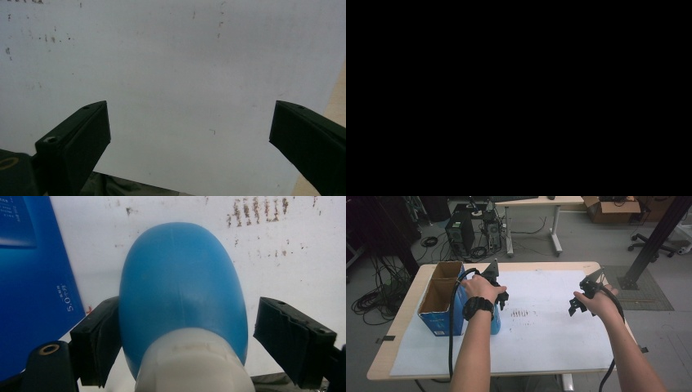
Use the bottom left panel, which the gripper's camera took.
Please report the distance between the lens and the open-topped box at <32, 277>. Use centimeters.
15.8 cm.
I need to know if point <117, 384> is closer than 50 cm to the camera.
Yes.
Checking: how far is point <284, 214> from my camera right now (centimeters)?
20.7 cm.
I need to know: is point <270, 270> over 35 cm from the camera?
No.
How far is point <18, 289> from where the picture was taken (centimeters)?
14.2 cm.
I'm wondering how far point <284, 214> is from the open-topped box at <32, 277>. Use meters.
0.274 m.
